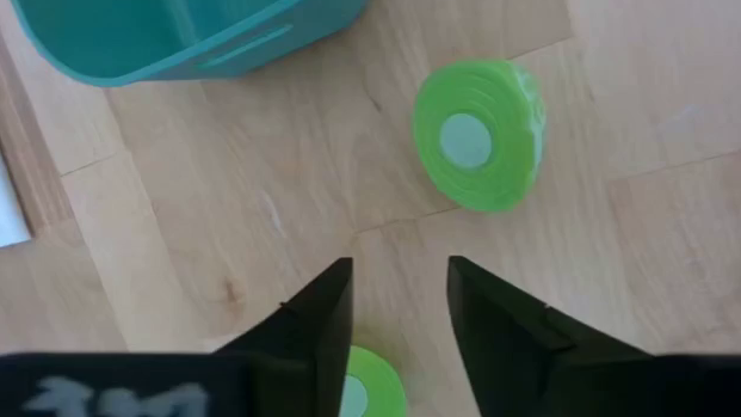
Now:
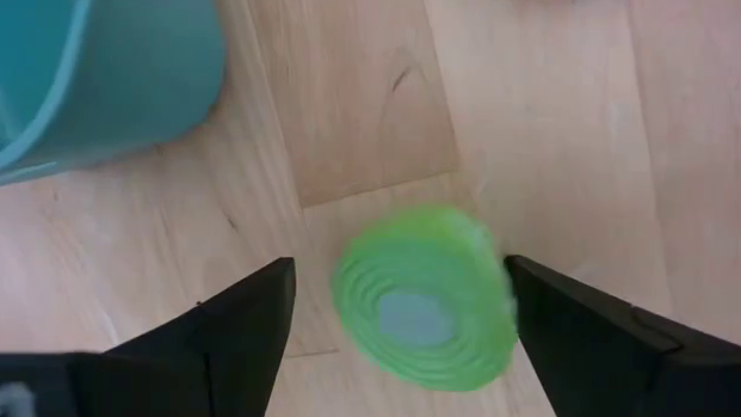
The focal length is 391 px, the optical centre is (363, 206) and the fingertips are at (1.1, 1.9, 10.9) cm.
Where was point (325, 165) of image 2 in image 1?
[454, 47]
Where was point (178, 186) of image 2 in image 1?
[330, 80]
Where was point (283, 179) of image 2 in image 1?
[420, 63]
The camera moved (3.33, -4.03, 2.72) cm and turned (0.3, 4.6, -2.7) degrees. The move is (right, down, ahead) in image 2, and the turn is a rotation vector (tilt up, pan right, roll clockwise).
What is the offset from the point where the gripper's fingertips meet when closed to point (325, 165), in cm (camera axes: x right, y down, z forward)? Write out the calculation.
In image 1: (454, 47)
Lens distortion: small
With the camera's turn undone = (454, 47) rotated by (-0.3, -4.6, 2.7) degrees = (428, 56)
Disparity in y = 56 - 165 = -109 px
Pixels from centre = 56 - 206 = -150 px
Depth = (focal length * move down - pixels from centre * move ahead) / disparity = (391 * (-4.03) - (-150) * 2.72) / (-109) = (-1575.73 - (-408)) / (-109) = -1167.73 / (-109) = 10.7 cm
Right of the camera = (x - centre x) * depth / focal length = (325 - 363) * 10.7 / 391 = -1.0 cm
Down from the camera = (y - centre y) * depth / focal length = (165 - 206) * 10.7 / 391 = -1.1 cm
Offset = (right, down, depth) - fingertips = (-1.0, -1.1, 10.7) - (1.1, 1.9, 10.9) = (-2.1, -3.0, -0.2) cm
If I closed now, would that point be between the fingertips? no
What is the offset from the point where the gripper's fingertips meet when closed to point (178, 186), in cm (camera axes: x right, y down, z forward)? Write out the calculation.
In image 1: (330, 80)
Lens distortion: small
With the camera's turn undone = (330, 80) rotated by (-0.3, -4.6, 2.7) degrees = (304, 79)
Disparity in x = 304 - 178 = 126 px
Pixels from centre = 304 - 363 = -59 px
Depth = (focal length * move right - pixels from centre * move ahead) / disparity = (391 * 3.33 - (-59) * 2.72) / 126 = (1302.03 - (-160.48)) / 126 = 1462.51 / 126 = 11.6 cm
Right of the camera = (x - centre x) * depth / focal length = (178 - 363) * 11.6 / 391 = -5.5 cm
Down from the camera = (y - centre y) * depth / focal length = (186 - 206) * 11.6 / 391 = -0.6 cm
Offset = (right, down, depth) - fingertips = (-5.5, -0.6, 11.6) - (1.1, 1.9, 10.9) = (-6.6, -2.5, 0.7) cm
If I closed now, would that point be between the fingertips? no
